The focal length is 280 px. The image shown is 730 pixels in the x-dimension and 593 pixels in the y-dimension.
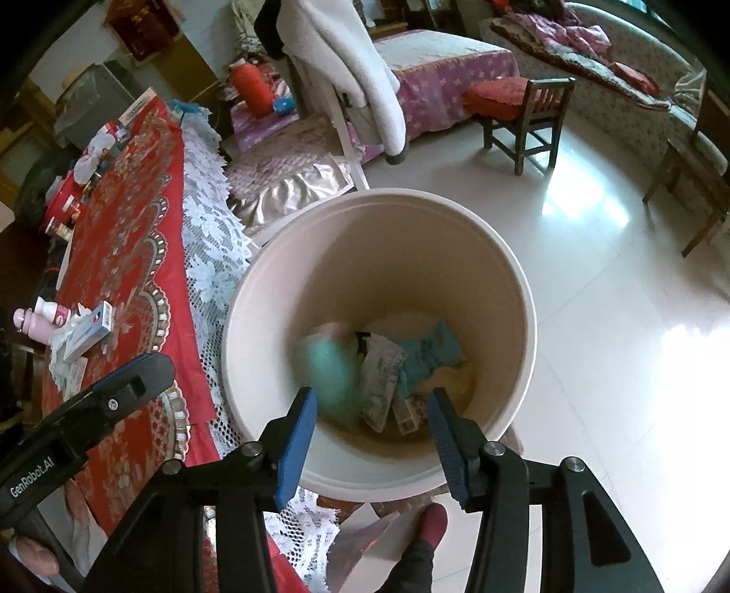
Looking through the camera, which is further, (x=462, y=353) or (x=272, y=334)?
(x=462, y=353)

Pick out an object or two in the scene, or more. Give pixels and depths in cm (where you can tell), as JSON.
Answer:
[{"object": "teal rag", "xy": [429, 351], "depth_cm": 39.3}, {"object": "cream round bin", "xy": [525, 292], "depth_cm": 18.1}, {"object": "crumpled wrapper", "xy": [381, 379], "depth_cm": 37.5}, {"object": "green towel", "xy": [333, 374], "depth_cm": 35.9}, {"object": "wooden stool", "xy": [525, 114], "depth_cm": 69.7}, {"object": "red patterned cloth", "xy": [119, 256]}]

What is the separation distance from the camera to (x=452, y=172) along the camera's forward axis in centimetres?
110.0

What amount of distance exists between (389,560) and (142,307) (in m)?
0.950

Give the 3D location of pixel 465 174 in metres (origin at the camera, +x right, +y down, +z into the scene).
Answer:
(0.443, -0.672, 1.080)

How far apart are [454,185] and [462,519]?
1260mm

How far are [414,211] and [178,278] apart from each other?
0.262 metres

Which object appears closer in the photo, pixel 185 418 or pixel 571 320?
pixel 185 418

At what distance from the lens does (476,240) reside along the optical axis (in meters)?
0.217

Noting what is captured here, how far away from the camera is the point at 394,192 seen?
0.240 m

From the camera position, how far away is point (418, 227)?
0.854 ft

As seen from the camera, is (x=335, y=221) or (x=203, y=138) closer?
(x=335, y=221)

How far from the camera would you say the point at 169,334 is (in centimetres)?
22.3

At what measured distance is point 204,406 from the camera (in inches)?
8.01

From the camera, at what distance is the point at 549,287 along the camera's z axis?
0.844 meters

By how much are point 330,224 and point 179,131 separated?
2.139 feet

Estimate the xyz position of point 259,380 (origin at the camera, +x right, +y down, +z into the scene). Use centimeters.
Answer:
(-10.6, 5.5, 26.4)

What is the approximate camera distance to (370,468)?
221 mm
